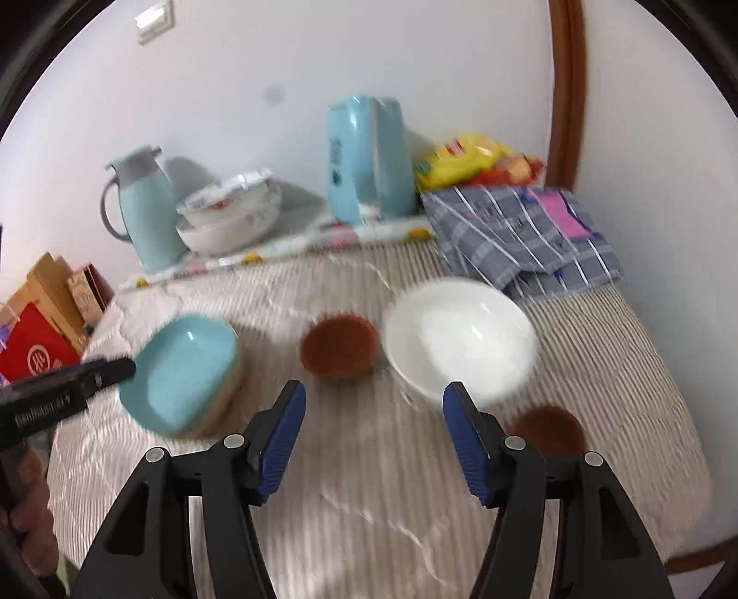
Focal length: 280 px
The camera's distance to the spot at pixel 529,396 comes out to 22 cm.
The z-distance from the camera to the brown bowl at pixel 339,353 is 27 cm.
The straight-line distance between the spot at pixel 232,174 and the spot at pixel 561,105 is 70 cm.
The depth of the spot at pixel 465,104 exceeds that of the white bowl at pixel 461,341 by 17 cm.
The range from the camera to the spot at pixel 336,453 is 21 cm.
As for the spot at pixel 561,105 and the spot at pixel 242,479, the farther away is the spot at pixel 561,105.
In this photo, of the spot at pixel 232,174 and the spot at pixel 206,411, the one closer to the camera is the spot at pixel 206,411.
